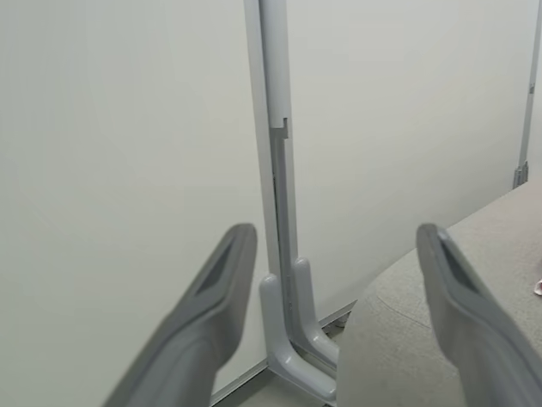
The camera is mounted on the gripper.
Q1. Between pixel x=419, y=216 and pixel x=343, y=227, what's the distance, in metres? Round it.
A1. 0.29 metres

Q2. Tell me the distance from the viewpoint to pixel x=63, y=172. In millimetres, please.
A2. 509 millimetres

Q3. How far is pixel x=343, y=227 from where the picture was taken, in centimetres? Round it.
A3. 85 centimetres

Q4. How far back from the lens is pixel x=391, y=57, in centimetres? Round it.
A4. 82 centimetres

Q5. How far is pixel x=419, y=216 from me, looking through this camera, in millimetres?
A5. 1029 millimetres

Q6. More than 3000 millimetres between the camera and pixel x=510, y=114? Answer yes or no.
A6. No

